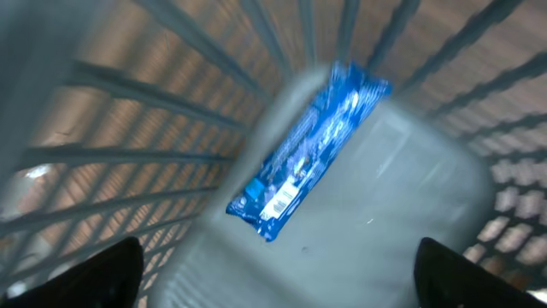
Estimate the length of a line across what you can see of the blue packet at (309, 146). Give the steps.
Physical size ≈ 19.8 cm
Edges: (251, 225), (365, 73)
Size in the image = √((365 - 251)² + (225 - 73)²) = 190 px
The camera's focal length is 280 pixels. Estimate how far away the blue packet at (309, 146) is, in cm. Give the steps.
Distance = focal length · physical size / size in the image = 280 · 19.8 / 190 = 29.2 cm
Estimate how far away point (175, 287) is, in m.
0.33
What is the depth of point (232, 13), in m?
0.16
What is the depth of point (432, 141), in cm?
27.9
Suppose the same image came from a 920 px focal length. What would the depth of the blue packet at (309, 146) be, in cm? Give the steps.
Distance = focal length · physical size / size in the image = 920 · 19.8 / 190 = 95.9 cm
